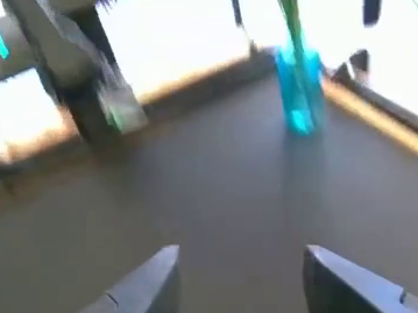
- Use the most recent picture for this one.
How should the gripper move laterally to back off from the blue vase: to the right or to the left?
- Left.
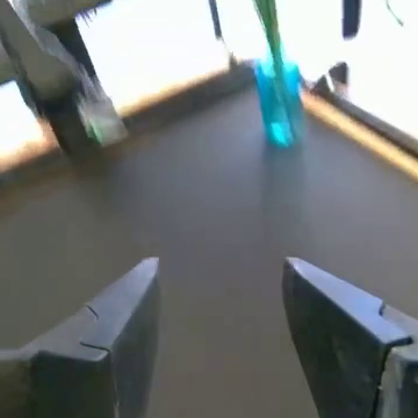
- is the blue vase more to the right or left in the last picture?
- Right.
